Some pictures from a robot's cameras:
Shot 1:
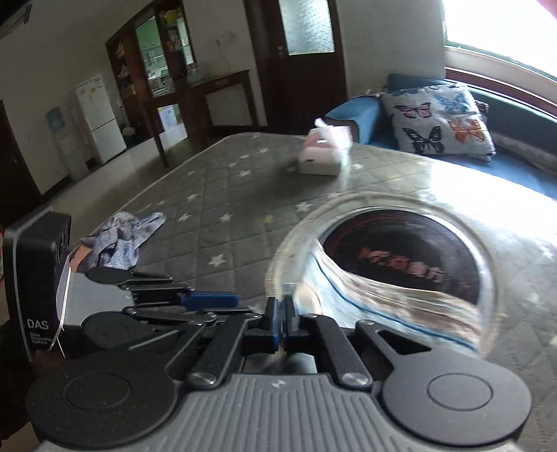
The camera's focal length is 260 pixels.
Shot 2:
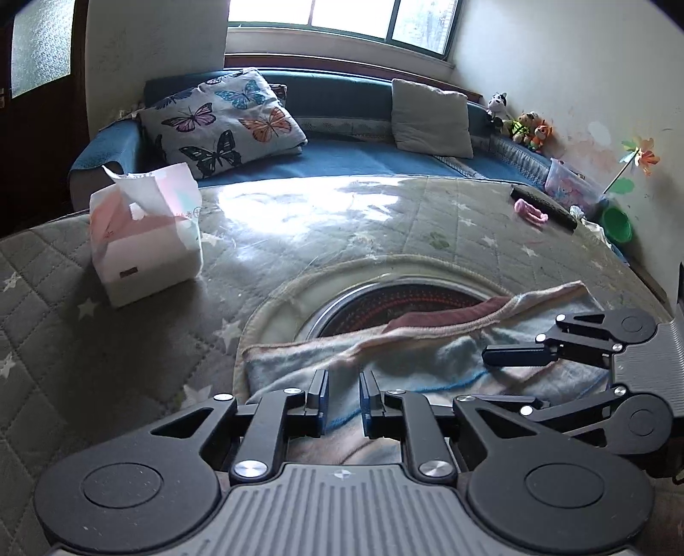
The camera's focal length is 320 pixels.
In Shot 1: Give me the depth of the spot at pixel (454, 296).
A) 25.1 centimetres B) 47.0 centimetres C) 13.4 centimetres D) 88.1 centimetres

A)

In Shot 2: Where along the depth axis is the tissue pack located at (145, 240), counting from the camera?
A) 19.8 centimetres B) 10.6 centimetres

A)

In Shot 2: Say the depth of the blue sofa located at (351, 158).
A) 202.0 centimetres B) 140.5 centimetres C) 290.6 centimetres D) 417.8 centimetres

B)

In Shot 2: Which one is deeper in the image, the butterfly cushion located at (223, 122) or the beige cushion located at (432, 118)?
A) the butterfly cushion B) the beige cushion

B)

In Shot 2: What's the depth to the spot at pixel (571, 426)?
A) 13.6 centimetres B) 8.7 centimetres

A)

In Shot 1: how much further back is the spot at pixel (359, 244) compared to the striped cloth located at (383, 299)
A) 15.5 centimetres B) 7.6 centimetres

B)

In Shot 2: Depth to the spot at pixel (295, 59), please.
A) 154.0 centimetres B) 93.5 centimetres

A)

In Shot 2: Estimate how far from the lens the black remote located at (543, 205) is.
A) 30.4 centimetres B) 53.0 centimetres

B)

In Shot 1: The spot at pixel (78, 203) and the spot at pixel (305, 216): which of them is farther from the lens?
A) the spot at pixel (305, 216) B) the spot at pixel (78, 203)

B)

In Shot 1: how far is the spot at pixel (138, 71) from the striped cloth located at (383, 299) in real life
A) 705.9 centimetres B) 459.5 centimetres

B)

